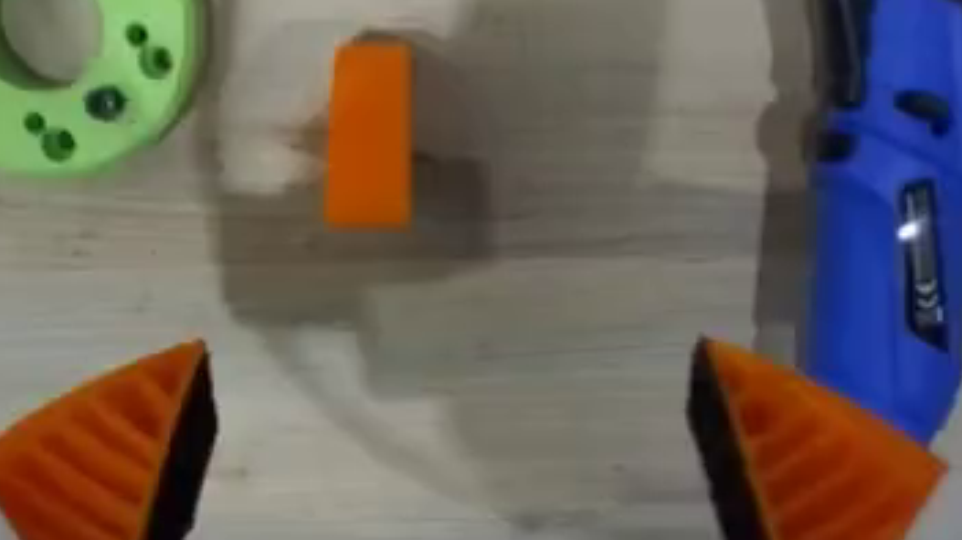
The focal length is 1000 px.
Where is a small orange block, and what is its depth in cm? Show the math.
Pixel: (371, 132)
Edges: (327, 131), (412, 131)
Size in pixels = 412 − 327 = 85 px
Physical size ≈ 2.0 cm
Depth = focal length × physical size ÷ size in pixels = 1000 × 2.0 ÷ 85 = 23.5 cm
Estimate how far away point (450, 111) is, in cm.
31.1
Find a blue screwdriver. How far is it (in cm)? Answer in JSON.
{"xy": [908, 143], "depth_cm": 27.7}
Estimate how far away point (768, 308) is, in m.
0.332
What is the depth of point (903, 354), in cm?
29.1
